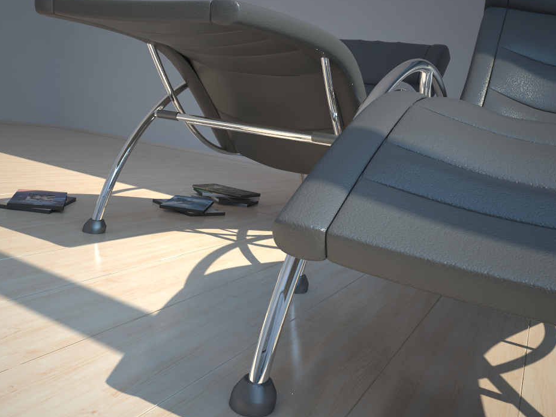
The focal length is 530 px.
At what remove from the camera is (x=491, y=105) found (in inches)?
66.6

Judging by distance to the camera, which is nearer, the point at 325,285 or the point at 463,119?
the point at 463,119

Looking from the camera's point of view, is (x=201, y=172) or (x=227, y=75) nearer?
(x=227, y=75)

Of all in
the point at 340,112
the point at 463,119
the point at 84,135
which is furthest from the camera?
the point at 84,135

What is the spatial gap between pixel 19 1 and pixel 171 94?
16.1ft

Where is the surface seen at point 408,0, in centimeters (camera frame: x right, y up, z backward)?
(109, 175, -444)

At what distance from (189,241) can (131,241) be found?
0.66ft

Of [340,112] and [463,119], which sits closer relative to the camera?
[463,119]

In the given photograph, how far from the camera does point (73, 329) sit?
3.44 feet

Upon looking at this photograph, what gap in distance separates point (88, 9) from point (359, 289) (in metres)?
1.04

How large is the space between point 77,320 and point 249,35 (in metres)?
0.76

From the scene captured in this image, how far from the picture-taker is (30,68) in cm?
605

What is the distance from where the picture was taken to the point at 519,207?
0.63 meters

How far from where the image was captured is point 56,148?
420 cm

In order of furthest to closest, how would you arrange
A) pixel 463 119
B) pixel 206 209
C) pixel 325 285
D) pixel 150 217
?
1. pixel 206 209
2. pixel 150 217
3. pixel 325 285
4. pixel 463 119

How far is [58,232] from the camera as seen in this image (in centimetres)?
174

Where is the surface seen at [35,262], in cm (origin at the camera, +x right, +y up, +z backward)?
(-64, -14, -142)

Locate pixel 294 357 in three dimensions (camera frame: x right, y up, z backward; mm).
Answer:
(32, -295, -1053)

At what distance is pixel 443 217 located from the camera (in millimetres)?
616

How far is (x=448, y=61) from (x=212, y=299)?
2.05m

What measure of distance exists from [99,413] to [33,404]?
0.32ft

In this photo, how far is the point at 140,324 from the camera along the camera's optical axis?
1114 millimetres

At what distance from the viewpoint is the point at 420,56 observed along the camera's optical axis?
268 centimetres
